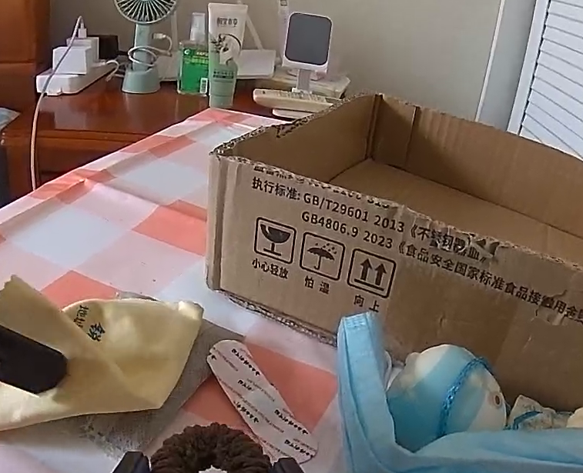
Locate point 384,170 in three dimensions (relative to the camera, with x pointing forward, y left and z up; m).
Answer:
(0.475, -0.078, 0.056)

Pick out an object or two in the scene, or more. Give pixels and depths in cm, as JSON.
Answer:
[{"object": "small blue-and-white plush toy", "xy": [447, 401], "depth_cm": 19.4}, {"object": "yellow cloth", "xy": [116, 354], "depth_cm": 21.3}, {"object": "grey cloth", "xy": [139, 424], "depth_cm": 21.3}, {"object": "open cardboard box", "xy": [462, 286], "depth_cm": 23.8}, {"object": "blue face mask", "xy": [462, 447], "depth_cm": 15.7}]

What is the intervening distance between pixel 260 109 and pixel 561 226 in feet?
1.660

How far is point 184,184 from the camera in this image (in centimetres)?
42.5

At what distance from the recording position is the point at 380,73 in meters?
1.065

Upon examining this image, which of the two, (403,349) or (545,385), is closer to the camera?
(545,385)

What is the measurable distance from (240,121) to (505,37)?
26.94 inches

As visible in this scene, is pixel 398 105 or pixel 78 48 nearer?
pixel 398 105

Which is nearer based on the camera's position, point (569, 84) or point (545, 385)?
point (545, 385)

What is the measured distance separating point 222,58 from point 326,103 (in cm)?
15.7

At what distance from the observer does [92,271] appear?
1.015 feet

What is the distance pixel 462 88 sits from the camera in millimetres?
1071

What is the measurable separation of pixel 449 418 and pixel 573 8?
88.5 cm

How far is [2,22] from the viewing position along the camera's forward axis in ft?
2.580

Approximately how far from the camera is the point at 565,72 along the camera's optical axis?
0.856 meters

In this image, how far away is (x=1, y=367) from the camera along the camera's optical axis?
160 mm

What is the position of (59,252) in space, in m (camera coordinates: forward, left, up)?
(0.323, 0.137, -0.007)

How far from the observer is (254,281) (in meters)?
0.285
